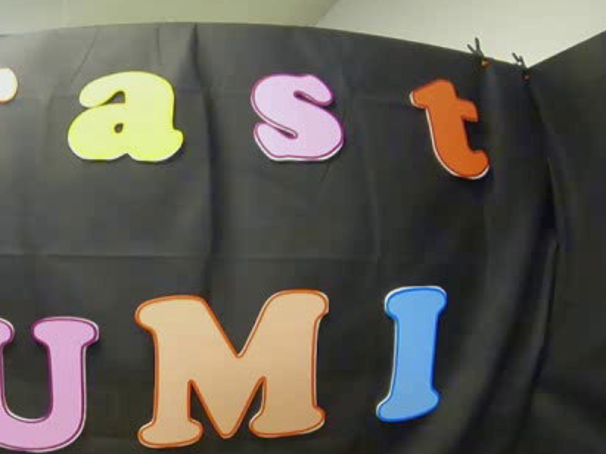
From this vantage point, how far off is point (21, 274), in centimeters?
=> 76.1 cm
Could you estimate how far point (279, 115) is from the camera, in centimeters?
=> 98.0 cm
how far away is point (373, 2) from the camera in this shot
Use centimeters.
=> 205.3 cm
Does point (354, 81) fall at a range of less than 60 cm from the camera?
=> nope
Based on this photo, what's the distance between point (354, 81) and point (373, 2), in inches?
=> 52.8 in
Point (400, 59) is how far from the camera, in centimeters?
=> 110.5 cm
